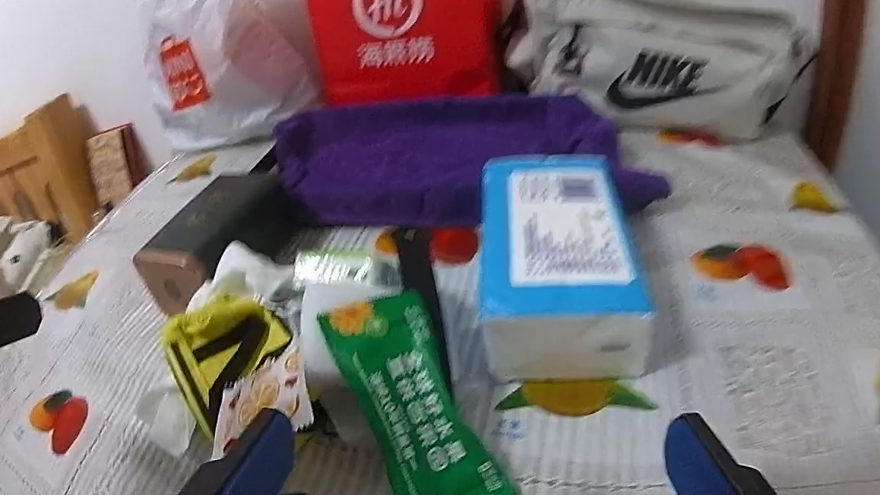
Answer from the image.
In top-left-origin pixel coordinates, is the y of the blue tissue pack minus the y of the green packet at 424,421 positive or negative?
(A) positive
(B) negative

B

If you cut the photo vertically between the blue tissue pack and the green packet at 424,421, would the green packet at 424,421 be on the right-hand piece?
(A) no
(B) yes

A

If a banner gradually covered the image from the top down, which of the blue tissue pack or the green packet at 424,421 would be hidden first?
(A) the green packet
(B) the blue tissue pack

B

